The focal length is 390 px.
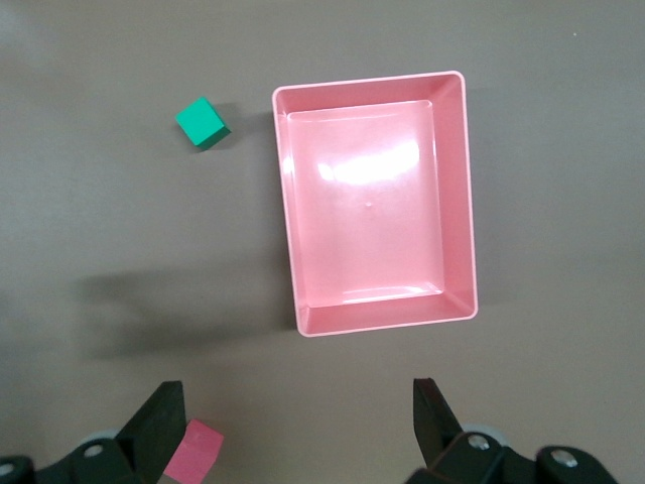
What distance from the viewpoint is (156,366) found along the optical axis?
24.18 inches

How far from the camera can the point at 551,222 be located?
1.987 feet

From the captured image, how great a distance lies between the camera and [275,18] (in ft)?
1.83

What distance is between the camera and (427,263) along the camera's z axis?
23.95 inches

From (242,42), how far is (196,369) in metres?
0.50

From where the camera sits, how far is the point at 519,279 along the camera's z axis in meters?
0.62

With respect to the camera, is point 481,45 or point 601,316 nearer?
point 481,45

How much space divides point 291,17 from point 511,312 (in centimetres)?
56.0

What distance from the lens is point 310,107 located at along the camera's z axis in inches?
21.98

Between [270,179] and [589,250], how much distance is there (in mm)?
512

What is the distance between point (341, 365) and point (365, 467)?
0.19 m

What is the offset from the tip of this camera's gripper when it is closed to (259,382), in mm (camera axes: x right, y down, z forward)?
(-94, 163, 460)

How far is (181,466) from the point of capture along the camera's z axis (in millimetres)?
572

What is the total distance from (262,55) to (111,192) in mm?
301

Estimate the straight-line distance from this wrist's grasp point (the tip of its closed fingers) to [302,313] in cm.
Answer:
38.6

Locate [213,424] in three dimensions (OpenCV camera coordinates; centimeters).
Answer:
(-18.1, 29.3, 62.9)

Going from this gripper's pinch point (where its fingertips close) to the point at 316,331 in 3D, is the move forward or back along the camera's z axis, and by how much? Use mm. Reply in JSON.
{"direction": "forward", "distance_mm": 357}

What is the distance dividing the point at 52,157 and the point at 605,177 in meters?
0.84

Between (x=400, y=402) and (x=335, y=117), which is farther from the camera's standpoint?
(x=400, y=402)

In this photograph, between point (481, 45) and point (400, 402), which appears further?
point (400, 402)

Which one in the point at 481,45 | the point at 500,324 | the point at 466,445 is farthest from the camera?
the point at 500,324

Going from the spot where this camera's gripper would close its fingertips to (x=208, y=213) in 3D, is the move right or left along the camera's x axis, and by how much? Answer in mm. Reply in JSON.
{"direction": "left", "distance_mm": 165}

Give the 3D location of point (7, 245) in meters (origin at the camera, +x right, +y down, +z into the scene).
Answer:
(-0.479, 0.003, 0.583)

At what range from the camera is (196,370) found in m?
0.62

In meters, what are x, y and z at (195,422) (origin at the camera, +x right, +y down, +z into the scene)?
(-0.208, 0.287, 0.620)

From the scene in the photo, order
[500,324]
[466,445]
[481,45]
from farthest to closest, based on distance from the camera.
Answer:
[500,324]
[481,45]
[466,445]

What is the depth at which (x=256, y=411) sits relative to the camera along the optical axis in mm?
629
